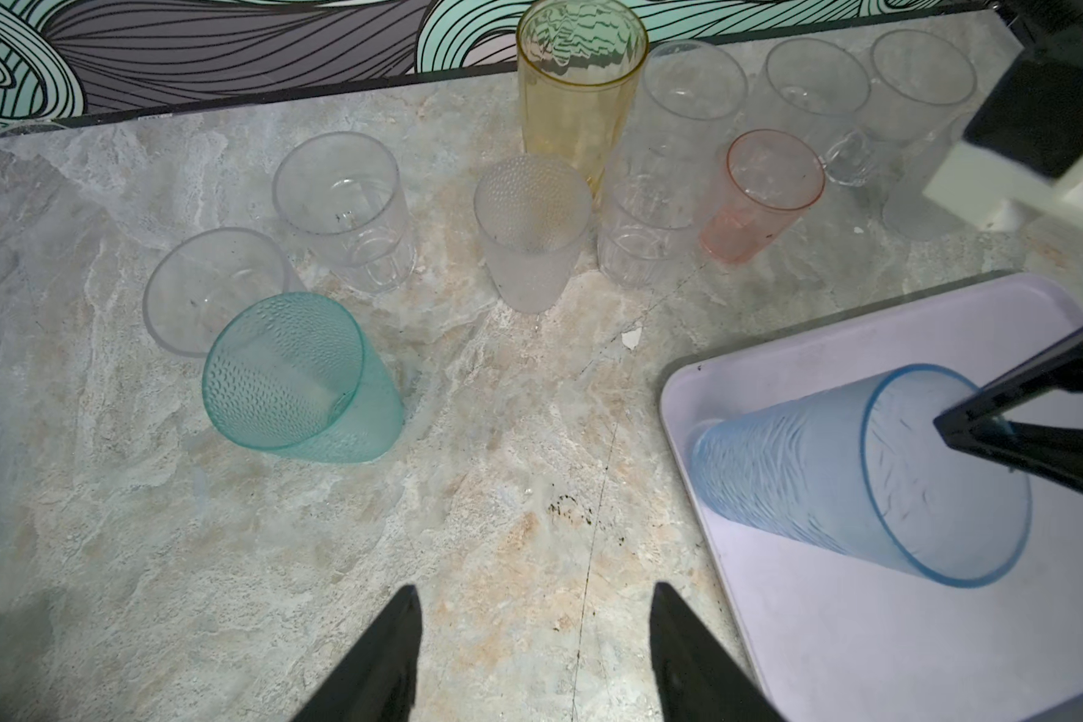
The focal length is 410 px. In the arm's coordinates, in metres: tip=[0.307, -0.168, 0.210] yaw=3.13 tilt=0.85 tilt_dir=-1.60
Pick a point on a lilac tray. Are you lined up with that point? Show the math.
Lilac tray: at (868, 644)
Where the gripper would land if it went straight down: (526, 564)
Gap right in the image ≈ 0.226 m
Gap up in the image ≈ -0.047 m
Image right, in the arm's axes = (cos(yaw), sin(yaw)) = (cos(3.13), sin(3.13)) = (-1.000, 0.012)
Image up, in the arm's axes = (-sin(yaw), cos(yaw)) = (-0.012, -1.000)
Move = gap right × image right + gap up × image up = 0.226 × (-1.000, 0.012) + (-0.047) × (-0.012, -1.000) = (-0.225, 0.050) m
Goal = tip + move = (0.307, -0.168) + (-0.225, 0.050) = (0.082, -0.118) m
Length of the move = √((-0.225)² + 0.050²) = 0.230 m
Lined up (within 0.02 m)? 0.230 ≥ 0.02, so no
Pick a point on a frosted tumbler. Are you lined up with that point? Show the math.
Frosted tumbler: at (835, 468)
Where the gripper would land if it went straight down: (526, 564)
Gap right in the image ≈ 0.128 m
Gap up in the image ≈ 0.037 m
Image right, in the arm's axes = (cos(yaw), sin(yaw)) = (cos(3.13), sin(3.13)) = (-1.000, 0.012)
Image up, in the arm's axes = (-sin(yaw), cos(yaw)) = (-0.012, -1.000)
Move = gap right × image right + gap up × image up = 0.128 × (-1.000, 0.012) + 0.037 × (-0.012, -1.000) = (-0.128, -0.035) m
Goal = tip + move = (0.307, -0.168) + (-0.128, -0.035) = (0.179, -0.203) m
Length of the move = √((-0.128)² + (-0.035)²) = 0.133 m
Lined up (within 0.02 m)? 0.133 ≥ 0.02, so no
